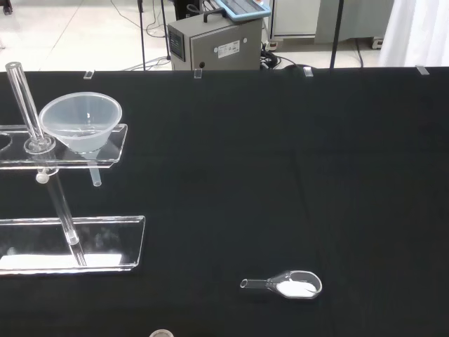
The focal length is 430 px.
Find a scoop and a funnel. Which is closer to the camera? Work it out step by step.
Scoop: pixel (287, 285), depth ≈ 57.5 cm
Funnel: pixel (81, 124), depth ≈ 52.0 cm
Depths: 52.0 < 57.5
Closer: funnel
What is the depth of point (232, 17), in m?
1.69
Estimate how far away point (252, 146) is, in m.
0.82
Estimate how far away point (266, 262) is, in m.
0.61
